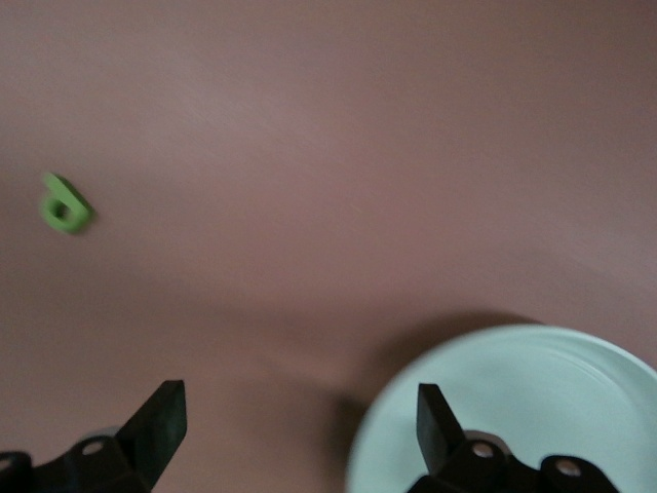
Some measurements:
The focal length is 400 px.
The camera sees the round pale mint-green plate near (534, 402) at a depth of 23.5cm.
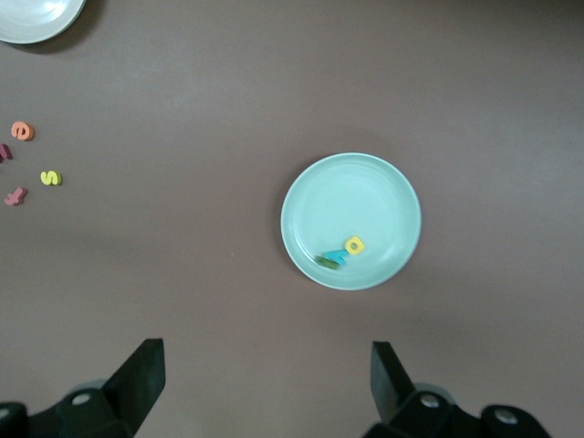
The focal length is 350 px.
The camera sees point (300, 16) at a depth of 47.8cm.
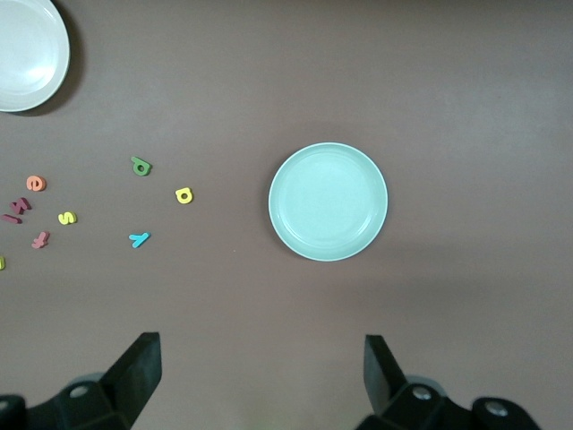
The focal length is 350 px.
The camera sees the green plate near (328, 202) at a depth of 59.4cm.
